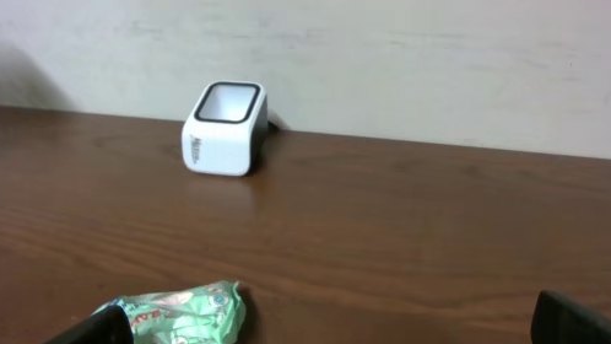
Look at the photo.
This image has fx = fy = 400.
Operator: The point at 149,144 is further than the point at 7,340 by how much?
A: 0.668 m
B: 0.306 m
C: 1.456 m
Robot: B
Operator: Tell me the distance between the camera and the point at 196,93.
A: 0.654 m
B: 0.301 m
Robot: A
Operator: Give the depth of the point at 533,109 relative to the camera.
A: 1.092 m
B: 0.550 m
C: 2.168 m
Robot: B
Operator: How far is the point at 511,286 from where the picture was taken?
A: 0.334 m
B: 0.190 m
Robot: A
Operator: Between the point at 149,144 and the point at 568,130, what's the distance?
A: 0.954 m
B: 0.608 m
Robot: B
